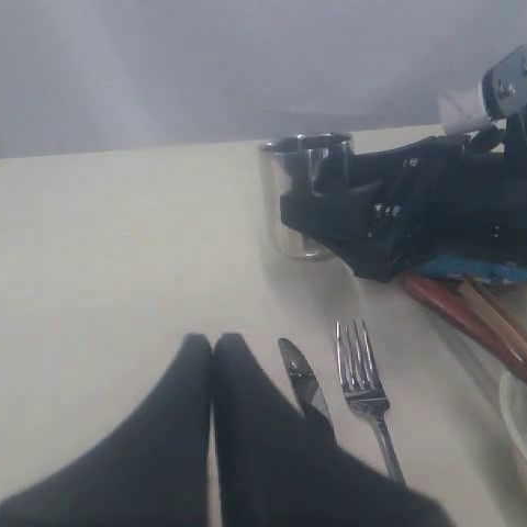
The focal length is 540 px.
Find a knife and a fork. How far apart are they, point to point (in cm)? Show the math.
Knife: pixel (304, 383), depth: about 35.0 cm
Fork: pixel (366, 397), depth: about 33.8 cm
Offset in the image plane: about 3.6 cm
Depth offset = 35.0 - 33.8 = 1.2 cm
Total distance = sqrt(offset in the image plane^2 + depth offset^2) = sqrt(3.6^2 + 1.2^2) = 3.8 cm
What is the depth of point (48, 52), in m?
0.730
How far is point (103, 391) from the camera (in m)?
0.357
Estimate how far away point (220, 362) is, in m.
0.097
